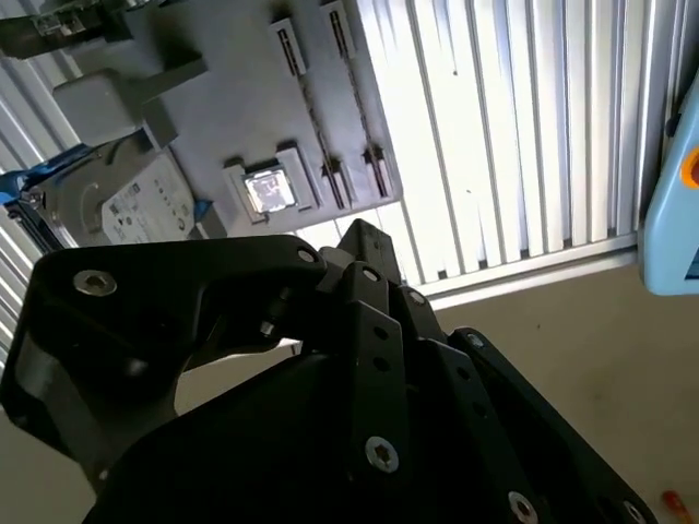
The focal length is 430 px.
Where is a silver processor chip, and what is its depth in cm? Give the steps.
Pixel: (270, 193)
Endpoints: (263, 171), (276, 211)
Span in pixels = sqrt((276 - 263)^2 + (211 - 171)^2) = 42 px
True span: about 3.4 cm
Distance = focal length * true span / span in pixels = 430 * 3.4 / 42 = 34.8 cm
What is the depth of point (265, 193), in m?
0.36
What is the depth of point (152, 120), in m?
0.31
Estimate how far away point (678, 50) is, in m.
0.32
